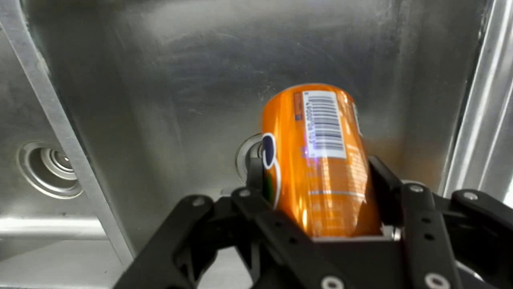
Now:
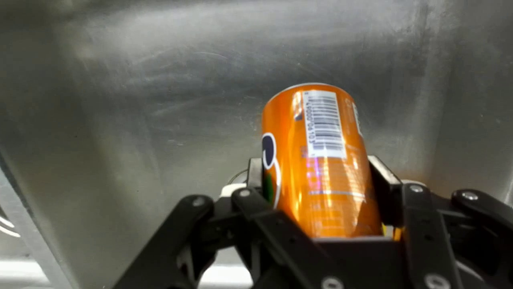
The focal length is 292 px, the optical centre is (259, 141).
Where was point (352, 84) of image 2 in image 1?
[342, 60]
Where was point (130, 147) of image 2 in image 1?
[157, 115]
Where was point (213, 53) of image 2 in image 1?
[228, 34]
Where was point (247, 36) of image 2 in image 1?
[256, 21]
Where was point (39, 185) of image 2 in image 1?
[94, 139]
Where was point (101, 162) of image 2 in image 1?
[135, 127]
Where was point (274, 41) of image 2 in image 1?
[279, 25]
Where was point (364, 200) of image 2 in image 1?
moved
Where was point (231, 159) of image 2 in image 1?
[242, 126]
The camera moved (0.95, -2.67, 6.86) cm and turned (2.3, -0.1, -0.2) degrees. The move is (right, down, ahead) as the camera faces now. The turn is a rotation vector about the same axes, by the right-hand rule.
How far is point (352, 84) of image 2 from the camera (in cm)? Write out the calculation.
Same point in image 1: (342, 60)
Lens distortion: small
Corrected for the turn = (342, 60) rotated by (-2.3, 0.1, 0.2) degrees = (342, 73)
Parallax in y = 73 − 84 = -11 px
Pixels from centre = 73 − 141 = -68 px
Depth = (focal length × move down − pixels from centre × move ahead) ÷ parallax = (292 × (-2.67) − (-68) × 6.86) ÷ (-11) = (-779.64 − (-466.48)) ÷ (-11) = -313.16 ÷ (-11) = 28.5 cm
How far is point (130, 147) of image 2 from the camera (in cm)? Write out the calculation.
Same point in image 1: (157, 115)
Lens distortion: small
Corrected for the turn = (157, 115) rotated by (-2.3, 0.1, 0.2) degrees = (158, 126)
Parallax in x = 158 − 130 = 28 px
Pixels from centre = 158 − 259 = -101 px
Depth = (focal length × move right − pixels from centre × move ahead) ÷ parallax = (292 × 0.95 − (-101) × 6.86) ÷ 28 = (277.4 − (-692.86)) ÷ 28 = 970.26 ÷ 28 = 34.7 cm
